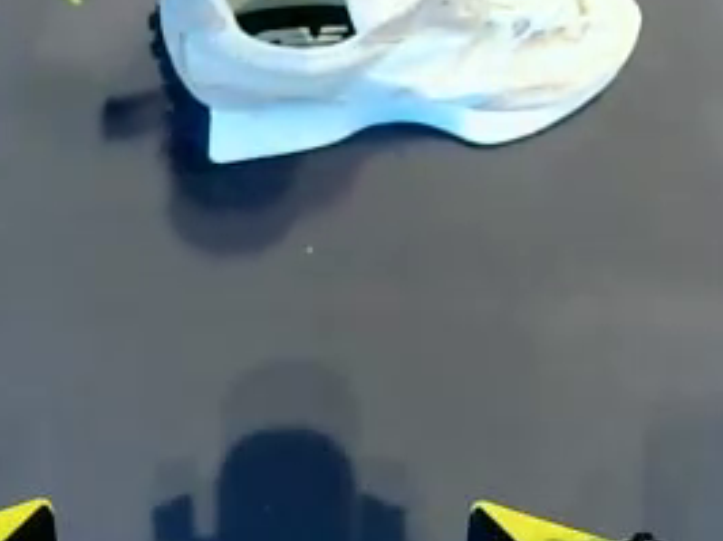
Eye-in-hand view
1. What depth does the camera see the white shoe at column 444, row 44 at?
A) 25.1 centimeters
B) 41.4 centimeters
A
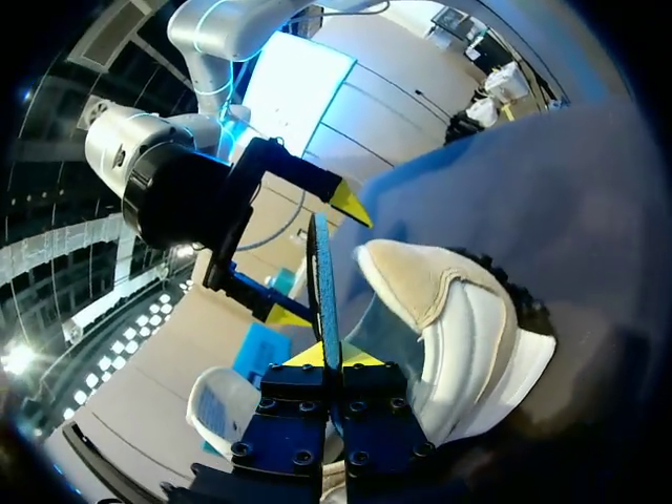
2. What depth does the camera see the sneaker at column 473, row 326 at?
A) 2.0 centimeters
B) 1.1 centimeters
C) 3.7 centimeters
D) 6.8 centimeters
D
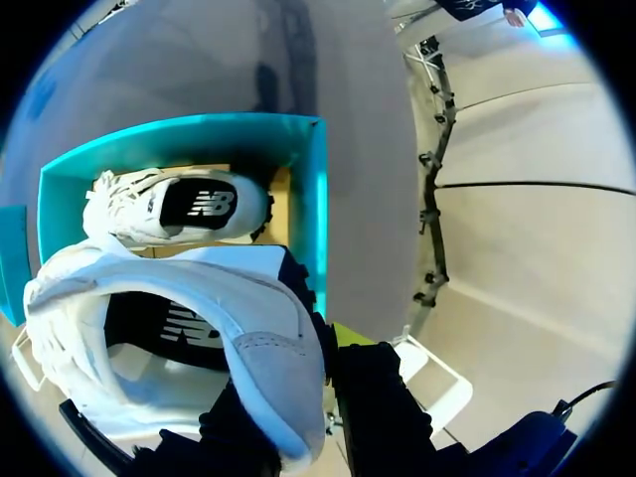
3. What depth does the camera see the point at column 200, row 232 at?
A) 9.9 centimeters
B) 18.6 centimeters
B
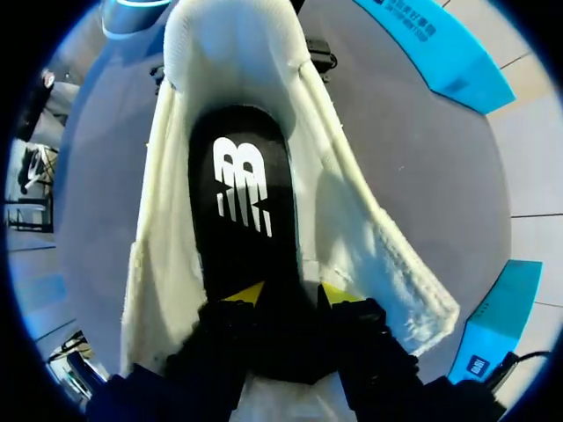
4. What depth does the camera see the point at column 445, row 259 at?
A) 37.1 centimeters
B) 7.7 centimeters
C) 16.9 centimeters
C
